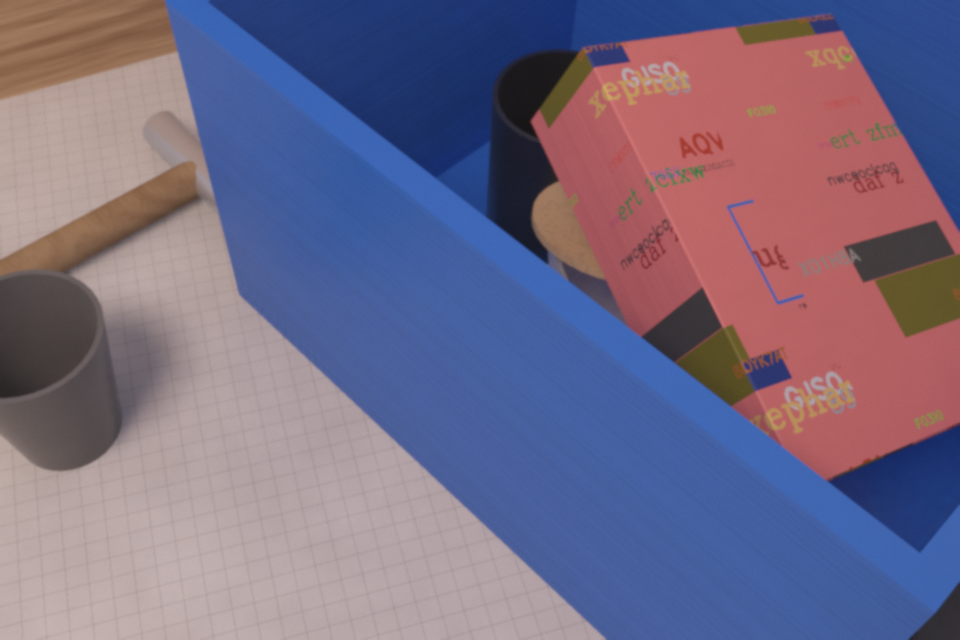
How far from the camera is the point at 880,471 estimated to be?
23.56 inches

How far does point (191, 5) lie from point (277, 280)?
0.164 meters

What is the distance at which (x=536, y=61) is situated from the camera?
2.109 ft

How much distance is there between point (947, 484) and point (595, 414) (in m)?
0.290

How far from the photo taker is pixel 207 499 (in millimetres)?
579

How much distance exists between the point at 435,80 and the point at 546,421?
286mm

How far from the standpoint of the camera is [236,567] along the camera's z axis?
55.7cm

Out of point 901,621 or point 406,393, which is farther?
point 406,393

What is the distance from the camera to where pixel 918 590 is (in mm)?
328

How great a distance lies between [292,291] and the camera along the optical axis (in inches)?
23.04

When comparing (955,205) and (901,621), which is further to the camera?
(955,205)

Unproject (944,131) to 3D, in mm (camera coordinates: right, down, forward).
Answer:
(247, -100, 565)

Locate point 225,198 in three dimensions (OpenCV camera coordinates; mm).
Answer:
(-138, -66, 578)

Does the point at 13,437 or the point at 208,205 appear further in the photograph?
the point at 208,205

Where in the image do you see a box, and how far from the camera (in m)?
(768,231), 0.450 m

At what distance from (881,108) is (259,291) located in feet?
1.160

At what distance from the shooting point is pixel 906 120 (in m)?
0.579

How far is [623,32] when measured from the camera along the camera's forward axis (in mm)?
700
